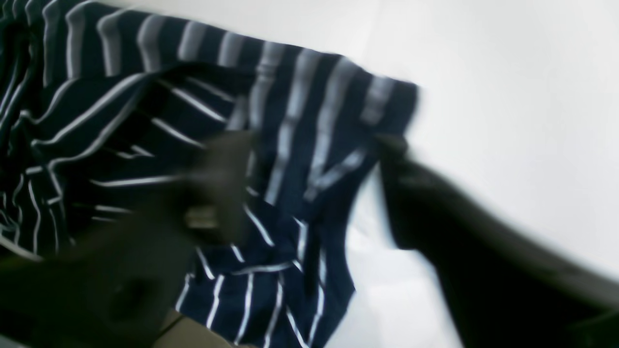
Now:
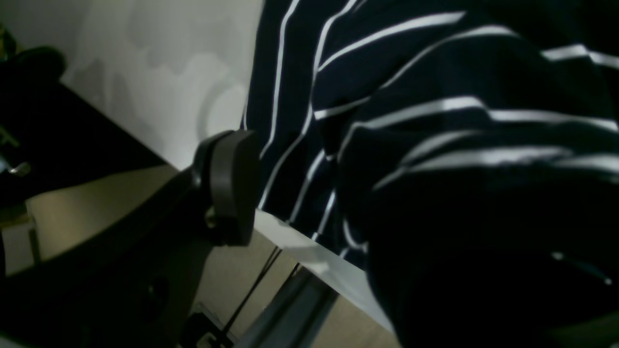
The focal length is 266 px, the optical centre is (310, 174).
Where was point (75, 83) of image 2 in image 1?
out of view
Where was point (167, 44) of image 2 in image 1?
out of view
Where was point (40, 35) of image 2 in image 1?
out of view
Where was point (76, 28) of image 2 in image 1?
out of view
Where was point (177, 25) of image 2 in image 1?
out of view
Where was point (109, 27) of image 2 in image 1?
out of view
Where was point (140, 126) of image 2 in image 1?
out of view
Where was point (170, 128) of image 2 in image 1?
out of view
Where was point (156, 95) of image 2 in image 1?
out of view
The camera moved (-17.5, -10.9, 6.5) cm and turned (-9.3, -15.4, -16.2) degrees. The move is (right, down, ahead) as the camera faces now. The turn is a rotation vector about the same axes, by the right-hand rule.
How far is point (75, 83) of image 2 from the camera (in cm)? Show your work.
Same point in image 1: out of view, so can't triangulate
Depth ≈ 32.3 cm
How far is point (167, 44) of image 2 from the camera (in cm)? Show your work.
Same point in image 1: out of view, so can't triangulate
Depth ≈ 24.0 cm
